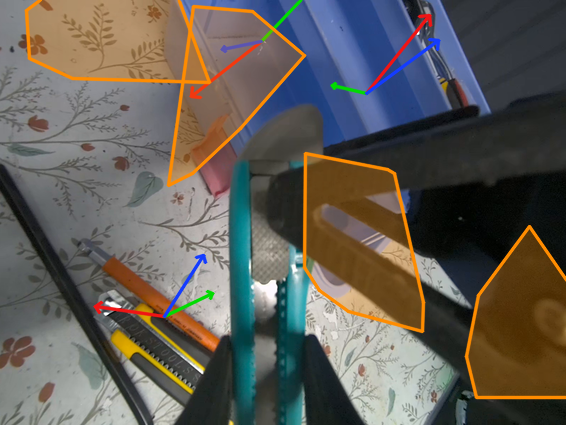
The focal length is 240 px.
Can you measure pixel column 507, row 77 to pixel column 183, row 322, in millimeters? About 648 millimeters.
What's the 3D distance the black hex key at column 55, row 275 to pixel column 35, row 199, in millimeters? About 50 millimeters.
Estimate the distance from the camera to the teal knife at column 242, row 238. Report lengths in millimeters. About 80 millimeters.
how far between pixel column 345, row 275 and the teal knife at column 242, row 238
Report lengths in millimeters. About 34 millimeters.
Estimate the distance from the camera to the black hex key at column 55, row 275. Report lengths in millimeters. About 146 millimeters.
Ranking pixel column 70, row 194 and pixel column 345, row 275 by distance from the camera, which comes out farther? Pixel column 70, row 194.
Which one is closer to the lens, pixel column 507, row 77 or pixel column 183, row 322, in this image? Pixel column 183, row 322.
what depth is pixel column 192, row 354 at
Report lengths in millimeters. About 173 millimeters.
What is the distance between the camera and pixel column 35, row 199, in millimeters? About 150 millimeters.
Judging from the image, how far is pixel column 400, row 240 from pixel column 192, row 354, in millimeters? About 160 millimeters.
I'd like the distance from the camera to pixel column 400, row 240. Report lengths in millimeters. About 126 millimeters.
